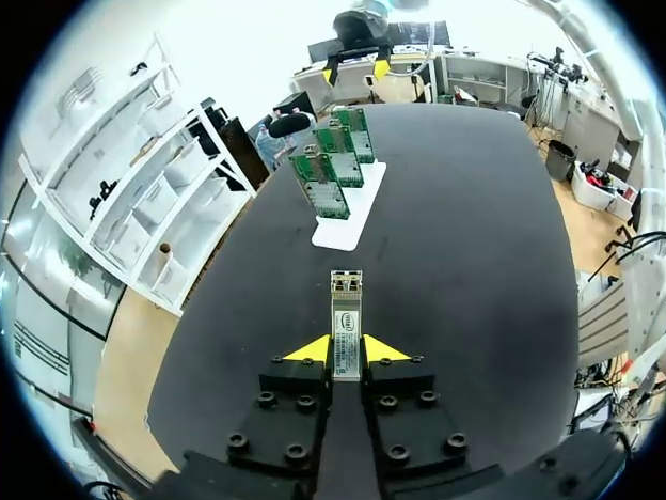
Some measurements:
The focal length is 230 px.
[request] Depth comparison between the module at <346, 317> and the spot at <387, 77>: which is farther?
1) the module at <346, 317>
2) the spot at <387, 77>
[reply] 2
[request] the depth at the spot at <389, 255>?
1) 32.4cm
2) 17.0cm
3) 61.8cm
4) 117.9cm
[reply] 1
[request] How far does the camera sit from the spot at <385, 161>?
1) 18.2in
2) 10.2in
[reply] 1
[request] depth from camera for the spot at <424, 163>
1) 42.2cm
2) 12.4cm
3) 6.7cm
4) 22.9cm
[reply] 1
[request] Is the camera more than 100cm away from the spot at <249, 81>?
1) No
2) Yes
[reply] 2
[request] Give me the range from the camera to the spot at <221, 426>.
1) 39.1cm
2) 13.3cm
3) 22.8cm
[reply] 3
